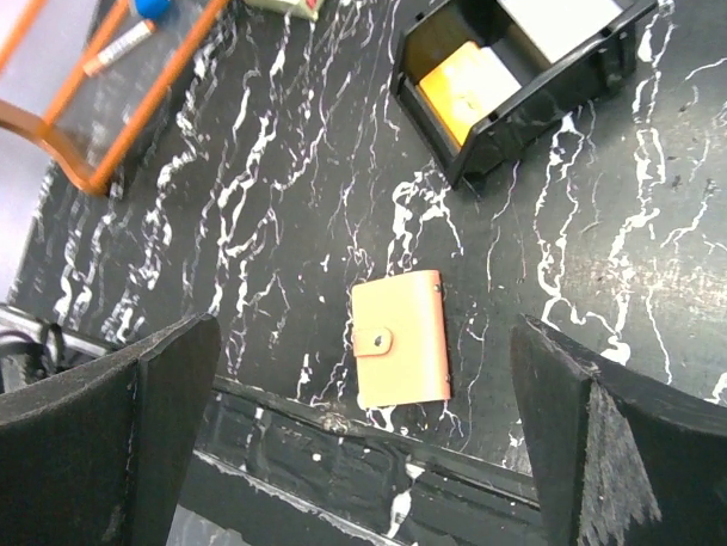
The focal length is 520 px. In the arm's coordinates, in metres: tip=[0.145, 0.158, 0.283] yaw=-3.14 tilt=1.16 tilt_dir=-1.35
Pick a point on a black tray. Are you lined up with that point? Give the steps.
Black tray: pixel (543, 106)
Going straight down, the gripper lands at: (540, 362)
Gap right in the picture ≈ 0.025 m
Gap up in the picture ≈ 0.182 m
Picture right, in the arm's axes = (cos(yaw), sin(yaw)) = (cos(-3.14), sin(-3.14)) = (-1.000, -0.002)
Picture up, in the arm's axes = (-sin(yaw), cos(yaw)) = (0.002, -1.000)
Move = gap right × picture right + gap up × picture up = 0.025 × (-1.000, -0.002) + 0.182 × (0.002, -1.000) = (-0.025, -0.182) m
Target = tip + move = (0.145, 0.158) + (-0.025, -0.182) = (0.120, -0.024) m
Distance to move = √((-0.025)² + (-0.182)²) = 0.184 m
Lined up (within 0.02 m)? 0.184 ≥ 0.02, so no
